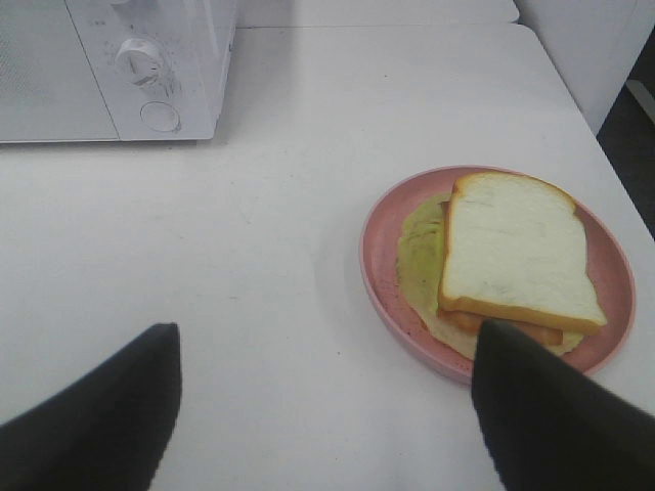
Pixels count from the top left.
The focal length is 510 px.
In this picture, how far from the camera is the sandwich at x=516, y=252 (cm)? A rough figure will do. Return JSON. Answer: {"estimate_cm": 38}
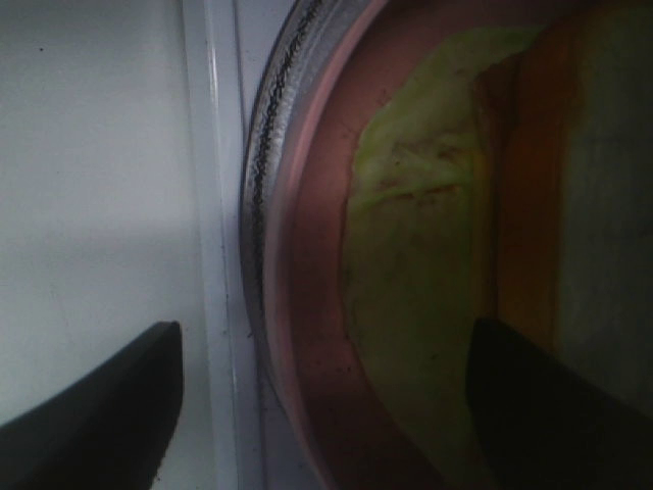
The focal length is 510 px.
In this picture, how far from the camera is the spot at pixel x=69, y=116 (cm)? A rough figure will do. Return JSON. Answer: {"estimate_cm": 17}
